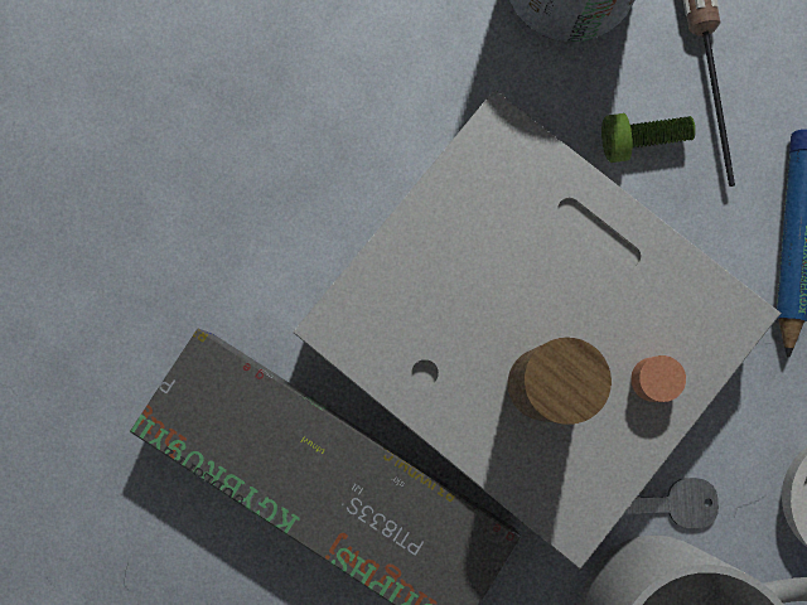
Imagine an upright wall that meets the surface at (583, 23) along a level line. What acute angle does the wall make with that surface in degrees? 0°.
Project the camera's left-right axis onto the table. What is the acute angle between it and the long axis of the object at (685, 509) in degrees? 2°.
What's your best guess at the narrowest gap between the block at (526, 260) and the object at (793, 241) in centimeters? 1.2 centimeters.
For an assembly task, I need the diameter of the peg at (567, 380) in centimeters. 3.2 centimeters.
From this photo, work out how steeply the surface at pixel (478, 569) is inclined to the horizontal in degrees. 0°.
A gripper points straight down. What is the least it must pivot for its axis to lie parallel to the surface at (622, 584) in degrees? 0°.
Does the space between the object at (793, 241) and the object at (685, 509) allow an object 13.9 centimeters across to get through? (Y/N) N.
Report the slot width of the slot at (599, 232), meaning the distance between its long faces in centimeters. 1.0 centimeters.
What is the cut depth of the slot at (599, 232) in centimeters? 0.3 centimeters.
